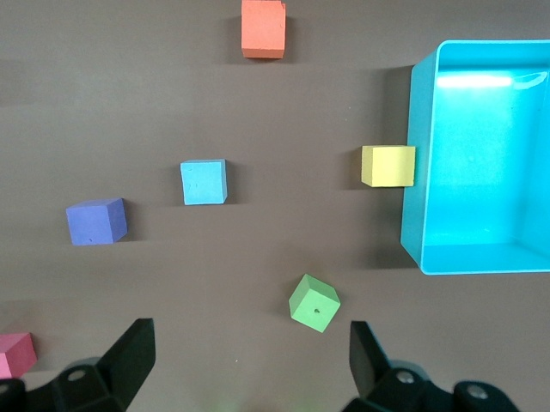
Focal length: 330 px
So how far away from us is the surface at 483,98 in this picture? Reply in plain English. Depth: 0.533 metres.
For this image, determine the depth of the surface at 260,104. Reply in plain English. It's 0.526 metres away.
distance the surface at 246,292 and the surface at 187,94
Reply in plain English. The distance is about 0.349 metres.
